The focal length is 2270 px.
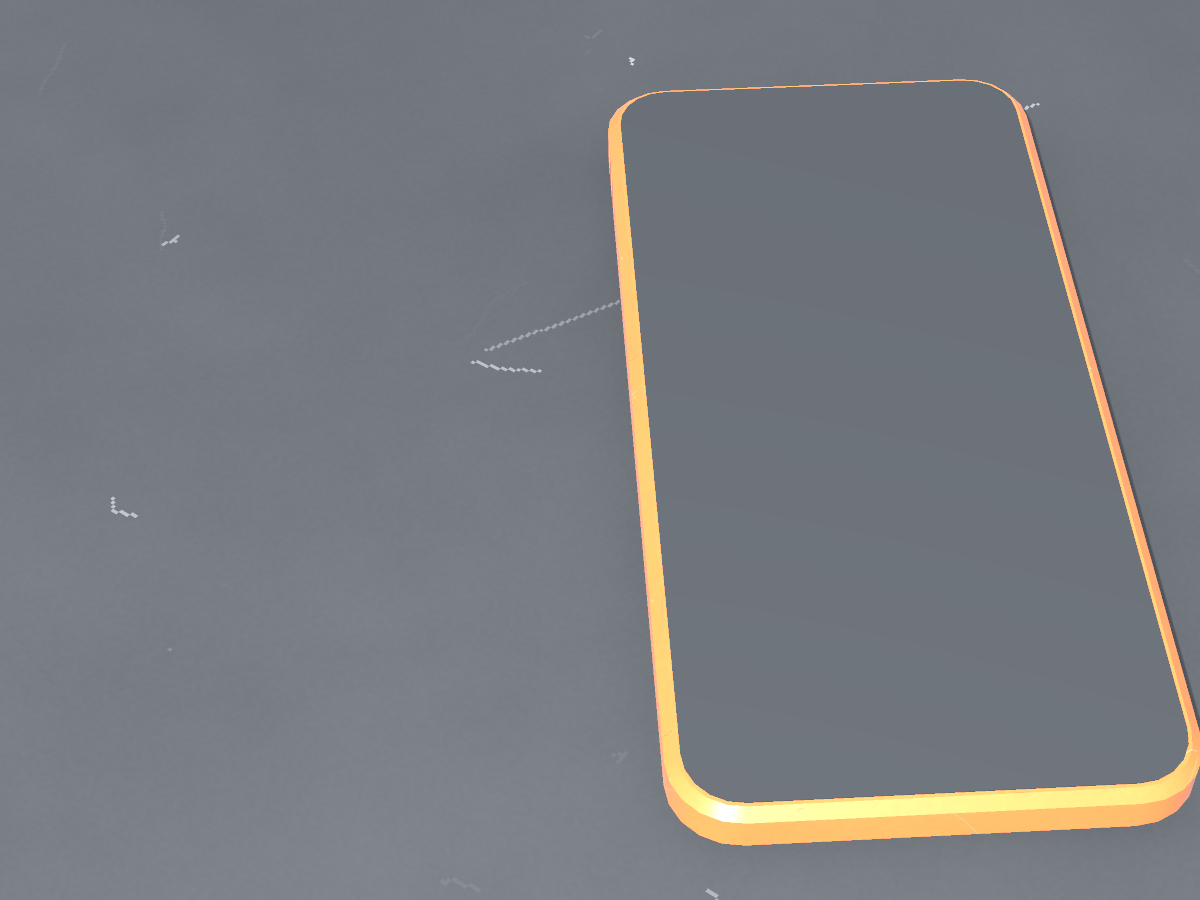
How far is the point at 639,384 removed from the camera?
326mm

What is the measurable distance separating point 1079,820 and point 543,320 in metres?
0.115

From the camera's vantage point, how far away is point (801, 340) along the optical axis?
1.087 ft

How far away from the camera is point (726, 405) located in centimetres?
32.3

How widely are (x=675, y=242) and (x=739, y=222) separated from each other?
0.011m

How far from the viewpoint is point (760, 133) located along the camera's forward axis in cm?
36.3

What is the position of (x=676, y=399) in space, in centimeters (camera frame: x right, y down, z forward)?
(1.1, -0.7, 32.4)

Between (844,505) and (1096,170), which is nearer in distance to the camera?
(844,505)

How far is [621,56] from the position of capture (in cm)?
38.9

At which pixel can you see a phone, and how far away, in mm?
(880, 477), 314 mm

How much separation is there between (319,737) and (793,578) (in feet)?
0.216

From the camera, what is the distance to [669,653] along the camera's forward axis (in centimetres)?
29.4

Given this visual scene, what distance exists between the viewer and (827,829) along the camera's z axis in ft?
0.919

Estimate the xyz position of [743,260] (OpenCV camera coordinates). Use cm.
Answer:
(2.2, -2.9, 34.3)

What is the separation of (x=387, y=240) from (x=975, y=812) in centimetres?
13.7

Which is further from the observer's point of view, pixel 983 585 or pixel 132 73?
pixel 132 73

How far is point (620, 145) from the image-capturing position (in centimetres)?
36.1

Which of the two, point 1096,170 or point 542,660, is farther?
point 1096,170
